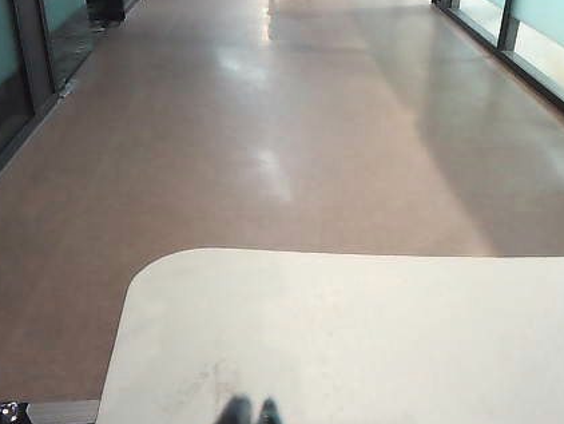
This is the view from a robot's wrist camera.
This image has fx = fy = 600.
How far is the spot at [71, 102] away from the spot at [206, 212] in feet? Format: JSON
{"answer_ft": 3.4}

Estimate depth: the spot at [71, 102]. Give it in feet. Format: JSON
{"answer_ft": 8.2}

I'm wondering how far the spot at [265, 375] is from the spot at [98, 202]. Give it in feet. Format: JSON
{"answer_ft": 5.3}

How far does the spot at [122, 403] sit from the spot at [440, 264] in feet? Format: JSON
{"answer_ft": 0.7}

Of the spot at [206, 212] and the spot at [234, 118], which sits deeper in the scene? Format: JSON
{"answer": "spot at [234, 118]"}

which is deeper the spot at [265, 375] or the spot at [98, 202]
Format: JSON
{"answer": "spot at [98, 202]"}

